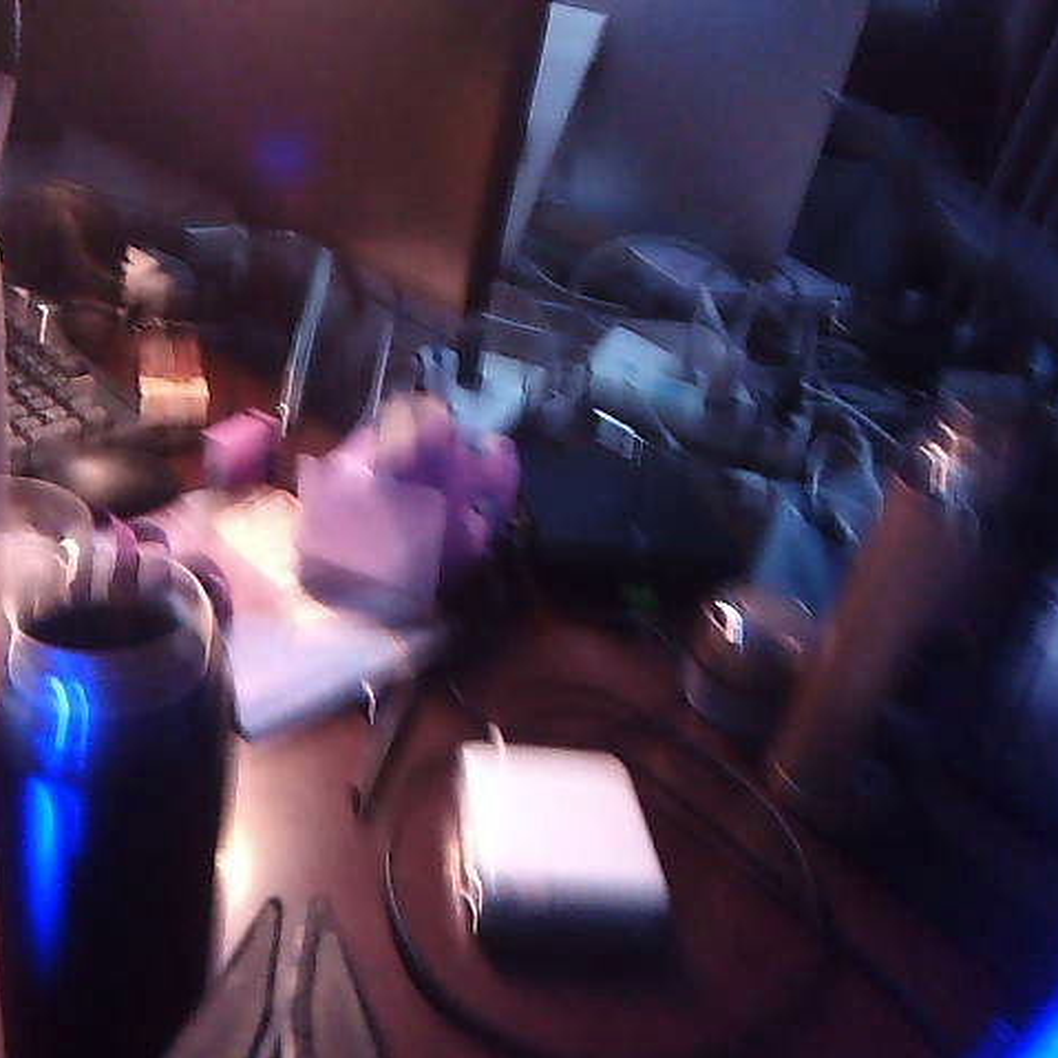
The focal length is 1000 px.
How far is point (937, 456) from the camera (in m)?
0.42
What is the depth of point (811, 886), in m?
0.45
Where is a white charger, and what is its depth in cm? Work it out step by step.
Position in the image: (564, 871)
Edge pixels: (563, 749), (563, 946)
Apparent span = 946 - 749 = 197 px
Real span ≈ 8.8 cm
Depth = focal length × real span / apparent span = 1000 × 8.8 / 197 = 44.7 cm
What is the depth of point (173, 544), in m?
0.62
